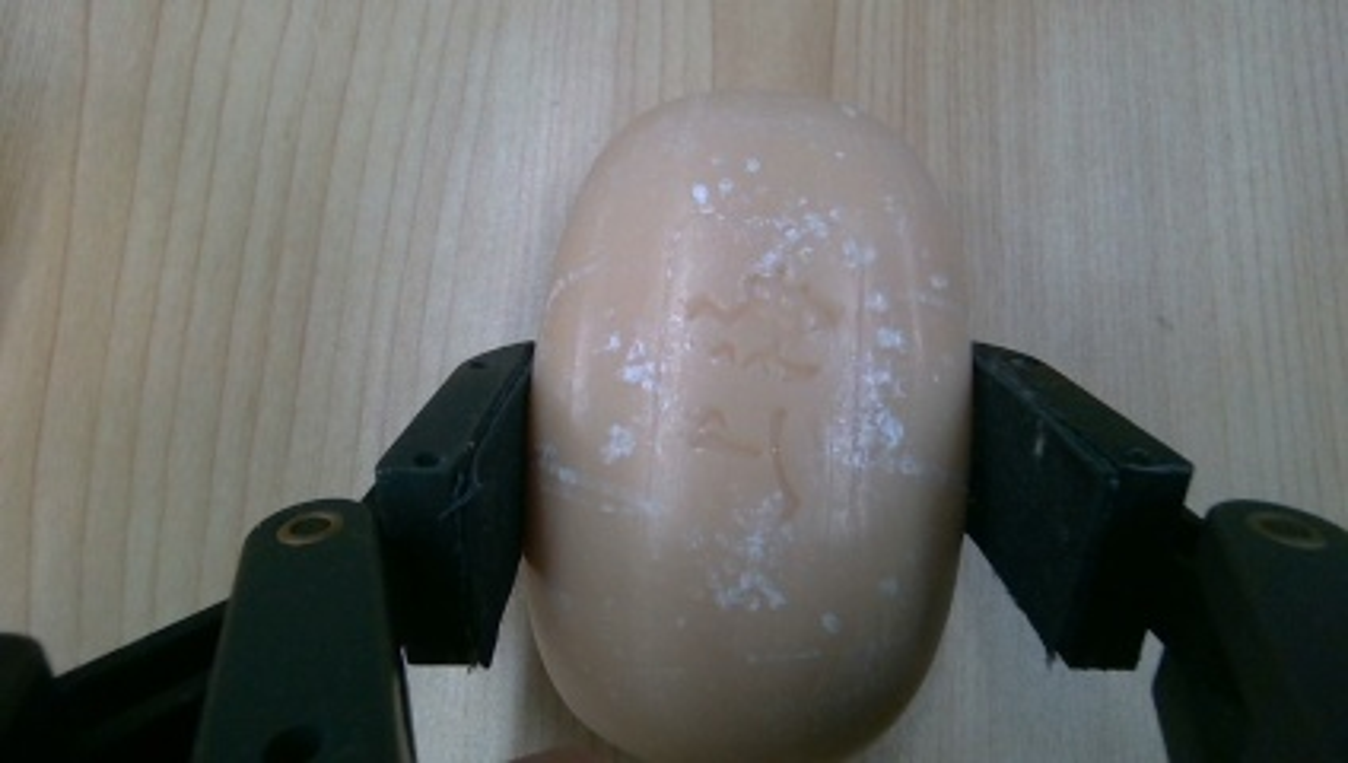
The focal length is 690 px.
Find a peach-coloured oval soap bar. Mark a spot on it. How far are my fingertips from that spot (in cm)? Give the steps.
Where the fingertips would meet: at (735, 394), depth: about 11.2 cm
Peach-coloured oval soap bar: at (751, 405), depth: about 7.4 cm
Ahead = object depth - fingertip depth = 7.4 - 11.2 = -3.8 cm
Right of the fingertips: about -0.2 cm
Down from the fingertips: about 0.1 cm
Straight-line distance = sqrt(ahead^2 + right^2 + down^2) = sqrt((-3.8)^2 + (-0.2)^2 + 0.1^2) = 3.8 cm
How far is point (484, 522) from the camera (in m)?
0.074
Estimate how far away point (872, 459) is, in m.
0.074
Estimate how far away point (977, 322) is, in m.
0.112
